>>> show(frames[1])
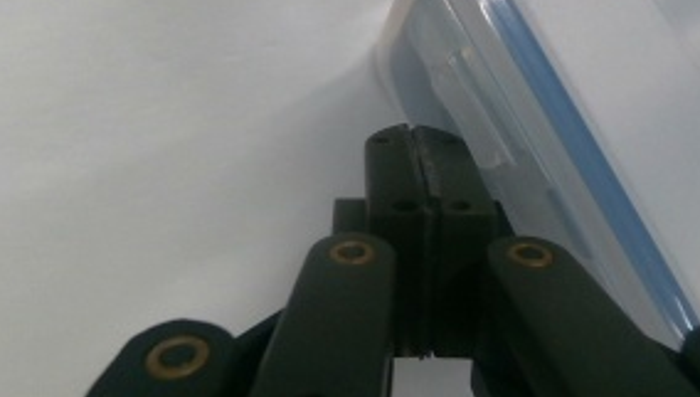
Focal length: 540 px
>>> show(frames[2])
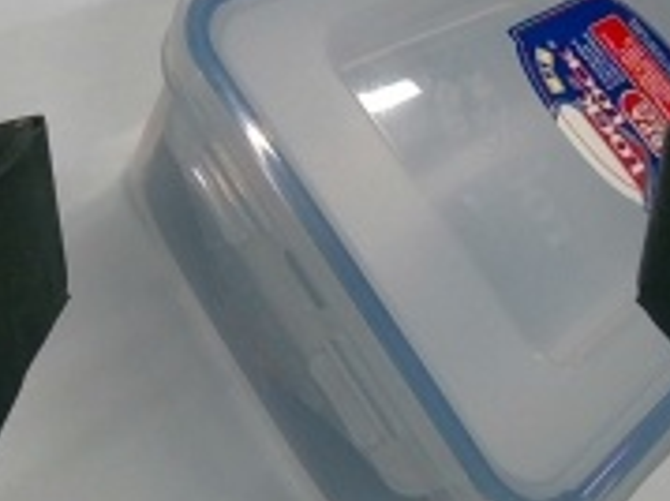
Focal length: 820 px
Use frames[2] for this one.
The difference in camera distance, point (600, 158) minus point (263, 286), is 0.03 meters.
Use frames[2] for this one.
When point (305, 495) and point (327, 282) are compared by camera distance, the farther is point (305, 495).
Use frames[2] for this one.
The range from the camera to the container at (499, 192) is 0.16 meters.
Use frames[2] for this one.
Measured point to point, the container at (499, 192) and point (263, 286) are 0.05 meters apart.
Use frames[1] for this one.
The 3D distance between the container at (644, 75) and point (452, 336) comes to 0.11 meters.
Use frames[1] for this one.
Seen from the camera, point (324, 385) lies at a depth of 0.06 meters.
